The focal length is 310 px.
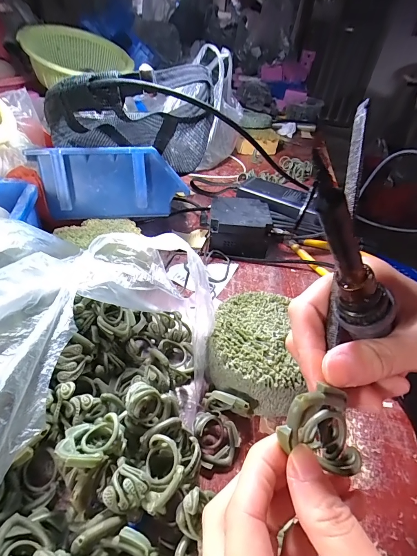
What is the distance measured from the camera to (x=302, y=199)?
1.452ft

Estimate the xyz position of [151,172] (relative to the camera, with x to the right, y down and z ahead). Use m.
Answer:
(-0.066, -0.122, 0.357)

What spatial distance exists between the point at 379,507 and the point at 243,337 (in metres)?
0.14

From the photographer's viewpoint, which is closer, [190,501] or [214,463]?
[190,501]

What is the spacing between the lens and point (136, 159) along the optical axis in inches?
13.74

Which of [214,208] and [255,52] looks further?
[255,52]

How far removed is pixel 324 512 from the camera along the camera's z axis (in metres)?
0.11

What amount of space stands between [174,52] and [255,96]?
0.30 m

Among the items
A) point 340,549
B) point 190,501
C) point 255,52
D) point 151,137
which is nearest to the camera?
point 340,549

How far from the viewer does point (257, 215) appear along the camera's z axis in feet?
1.32

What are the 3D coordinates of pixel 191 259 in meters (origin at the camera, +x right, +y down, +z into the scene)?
(-0.014, -0.015, 0.245)

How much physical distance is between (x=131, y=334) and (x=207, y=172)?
0.43 m

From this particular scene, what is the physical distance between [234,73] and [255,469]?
128.8cm

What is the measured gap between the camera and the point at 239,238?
392 mm

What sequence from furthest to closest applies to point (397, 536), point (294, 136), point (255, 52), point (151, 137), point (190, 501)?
point (255, 52), point (294, 136), point (151, 137), point (397, 536), point (190, 501)

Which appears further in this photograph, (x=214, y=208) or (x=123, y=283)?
(x=214, y=208)

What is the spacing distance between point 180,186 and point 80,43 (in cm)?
51.7

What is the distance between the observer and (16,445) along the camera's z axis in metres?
0.14

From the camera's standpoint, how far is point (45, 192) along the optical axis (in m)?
0.35

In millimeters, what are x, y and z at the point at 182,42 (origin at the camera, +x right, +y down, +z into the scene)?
(-84, -765, 999)

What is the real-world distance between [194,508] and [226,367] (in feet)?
0.30

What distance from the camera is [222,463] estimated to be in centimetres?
21.7

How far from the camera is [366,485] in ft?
0.72
